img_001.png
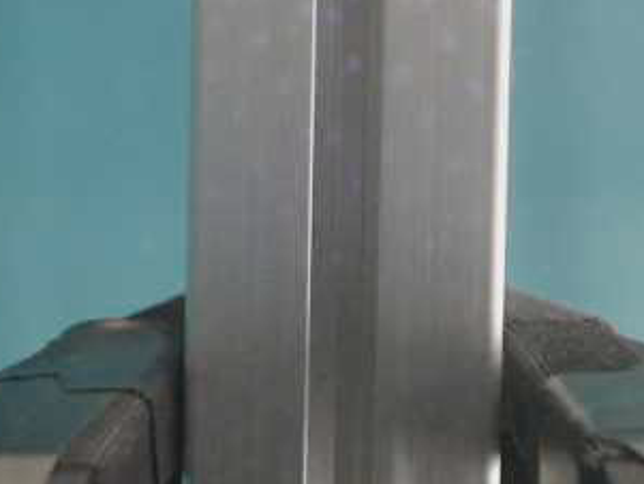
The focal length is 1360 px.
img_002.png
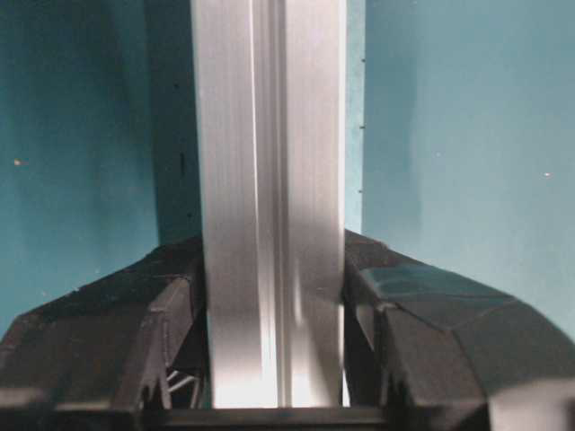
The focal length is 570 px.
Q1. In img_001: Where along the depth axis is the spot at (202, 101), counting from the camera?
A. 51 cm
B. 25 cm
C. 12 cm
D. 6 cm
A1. C. 12 cm

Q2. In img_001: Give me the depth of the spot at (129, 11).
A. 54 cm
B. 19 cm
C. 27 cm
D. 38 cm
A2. A. 54 cm

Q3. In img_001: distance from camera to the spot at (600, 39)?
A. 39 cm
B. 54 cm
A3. B. 54 cm

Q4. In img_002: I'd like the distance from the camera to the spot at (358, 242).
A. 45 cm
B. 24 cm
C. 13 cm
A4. C. 13 cm

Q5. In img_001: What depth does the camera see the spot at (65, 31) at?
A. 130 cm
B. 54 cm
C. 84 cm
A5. B. 54 cm

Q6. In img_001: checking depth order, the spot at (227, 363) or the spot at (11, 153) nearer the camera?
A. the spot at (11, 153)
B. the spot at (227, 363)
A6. B. the spot at (227, 363)

